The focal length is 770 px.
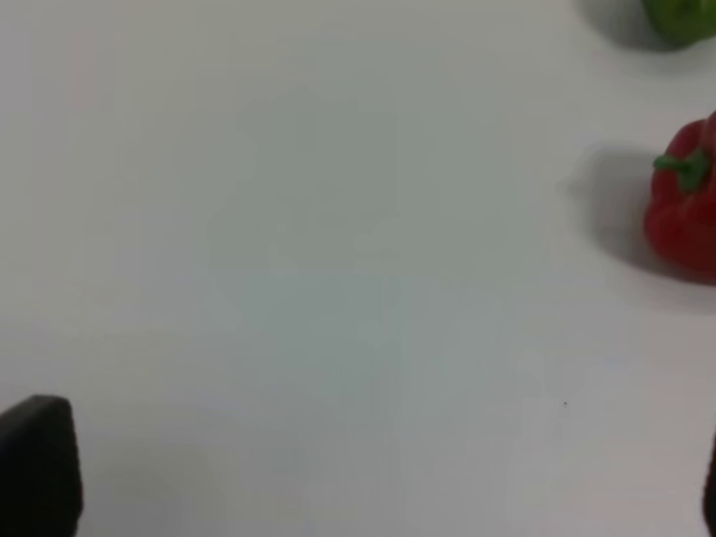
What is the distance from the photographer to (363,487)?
0.356m

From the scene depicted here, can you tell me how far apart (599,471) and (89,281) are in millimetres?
272

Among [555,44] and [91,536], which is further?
[555,44]

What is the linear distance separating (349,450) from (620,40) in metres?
0.316

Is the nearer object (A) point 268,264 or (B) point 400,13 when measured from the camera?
(A) point 268,264

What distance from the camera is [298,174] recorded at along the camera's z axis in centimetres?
44.6

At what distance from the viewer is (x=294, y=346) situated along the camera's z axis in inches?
15.45

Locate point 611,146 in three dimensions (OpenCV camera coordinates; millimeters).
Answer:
(149, -72, 454)

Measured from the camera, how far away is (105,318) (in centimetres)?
40.2

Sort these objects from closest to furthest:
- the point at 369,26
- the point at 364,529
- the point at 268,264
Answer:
the point at 364,529 < the point at 268,264 < the point at 369,26

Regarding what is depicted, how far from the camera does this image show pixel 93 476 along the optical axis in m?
0.360

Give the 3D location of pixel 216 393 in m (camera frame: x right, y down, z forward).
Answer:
(-0.069, 0.061, 0.380)

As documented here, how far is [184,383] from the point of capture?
38.3cm

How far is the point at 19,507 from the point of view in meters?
0.106

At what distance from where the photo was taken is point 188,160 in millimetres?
452

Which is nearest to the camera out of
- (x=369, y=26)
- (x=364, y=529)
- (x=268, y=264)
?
(x=364, y=529)

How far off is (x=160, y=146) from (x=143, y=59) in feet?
0.227

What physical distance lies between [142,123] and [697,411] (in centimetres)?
34.2

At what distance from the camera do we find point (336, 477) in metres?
0.358

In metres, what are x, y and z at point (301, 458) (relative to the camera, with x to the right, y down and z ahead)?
(-0.026, 0.089, 0.363)

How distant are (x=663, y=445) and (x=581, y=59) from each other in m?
0.247

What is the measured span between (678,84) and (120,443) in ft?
1.246

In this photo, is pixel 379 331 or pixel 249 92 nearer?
pixel 379 331
